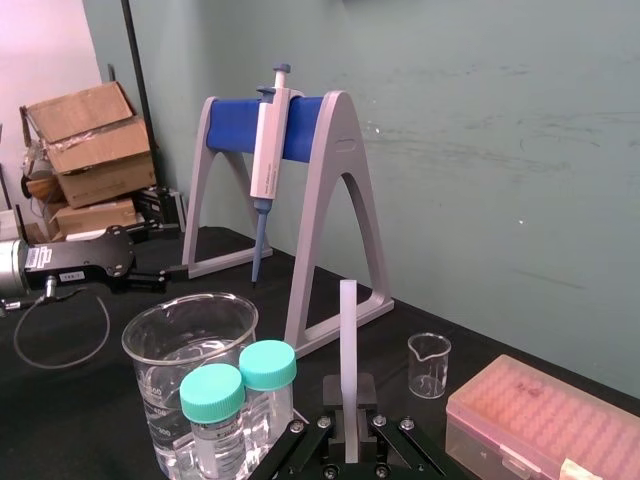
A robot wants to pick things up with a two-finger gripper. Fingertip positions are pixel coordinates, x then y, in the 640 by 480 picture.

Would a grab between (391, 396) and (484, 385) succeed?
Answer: No

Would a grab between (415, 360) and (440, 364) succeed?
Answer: No

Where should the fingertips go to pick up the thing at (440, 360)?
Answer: [[395, 366], [459, 375]]

